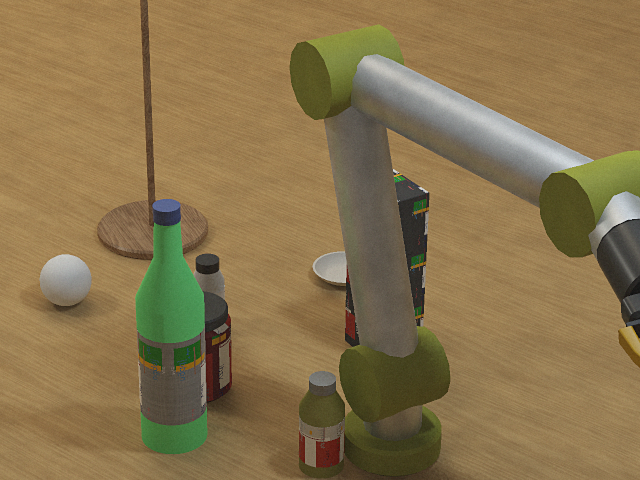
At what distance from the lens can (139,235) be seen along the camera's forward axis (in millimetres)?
2408

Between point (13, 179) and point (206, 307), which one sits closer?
point (206, 307)

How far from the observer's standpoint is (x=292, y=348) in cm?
218.8

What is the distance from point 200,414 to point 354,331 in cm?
27.5

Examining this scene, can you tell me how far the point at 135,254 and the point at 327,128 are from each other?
575mm

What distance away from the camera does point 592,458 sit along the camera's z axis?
1.993 metres

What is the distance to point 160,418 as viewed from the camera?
1.969 metres

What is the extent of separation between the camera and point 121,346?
7.176 feet

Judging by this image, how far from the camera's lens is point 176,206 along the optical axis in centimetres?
187.5

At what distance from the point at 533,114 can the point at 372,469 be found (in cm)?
100.2

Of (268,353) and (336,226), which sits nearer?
(268,353)

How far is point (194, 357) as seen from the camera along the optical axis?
6.368ft

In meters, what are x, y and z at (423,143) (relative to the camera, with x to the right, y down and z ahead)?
(0.106, -0.099, 1.797)

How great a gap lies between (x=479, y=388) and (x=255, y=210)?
0.532m

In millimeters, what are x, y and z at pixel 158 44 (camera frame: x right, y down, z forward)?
(-280, -339, 3033)

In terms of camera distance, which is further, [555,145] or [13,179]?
[13,179]

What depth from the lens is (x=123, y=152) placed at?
2.663 meters
